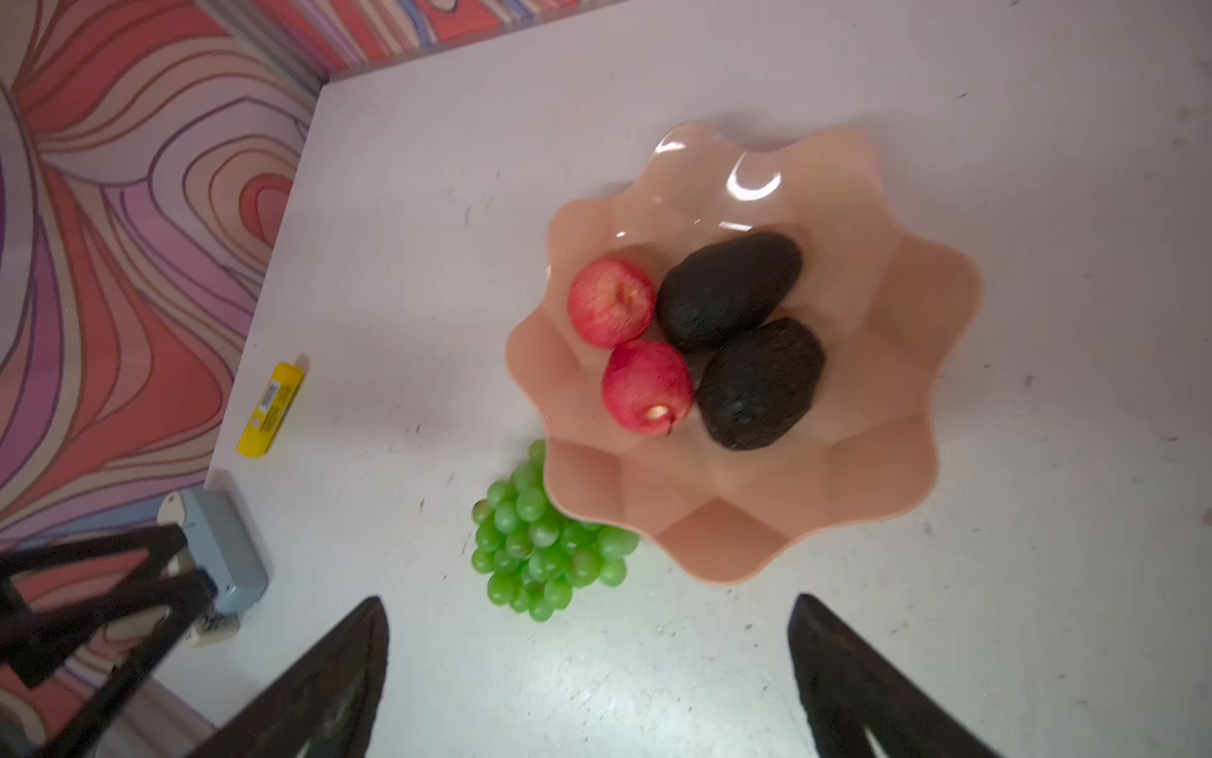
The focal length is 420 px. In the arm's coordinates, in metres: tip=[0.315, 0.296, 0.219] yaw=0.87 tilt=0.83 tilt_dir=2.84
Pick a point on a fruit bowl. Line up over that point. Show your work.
Fruit bowl: at (885, 293)
Spot straight below the gripper: (690, 552)
Gap right in the picture ≈ 0.116 m
Gap up in the picture ≈ 0.128 m
Picture right, in the arm's axes = (cos(yaw), sin(yaw)) = (cos(0.87), sin(0.87)) = (0.645, 0.764)
Picture up, in the arm's axes = (-sin(yaw), cos(yaw)) = (-0.764, 0.645)
Move = gap right * picture right + gap up * picture up = 0.116 * (0.645, 0.764) + 0.128 * (-0.764, 0.645) = (-0.023, 0.171) m
Goal = tip + move = (0.315, 0.296) + (-0.023, 0.171) = (0.292, 0.467) m
Distance to move = sqrt((-0.023)^2 + 0.171^2) = 0.173 m
Lined up before the move (within 0.02 m)? 0.173 >= 0.02, so no
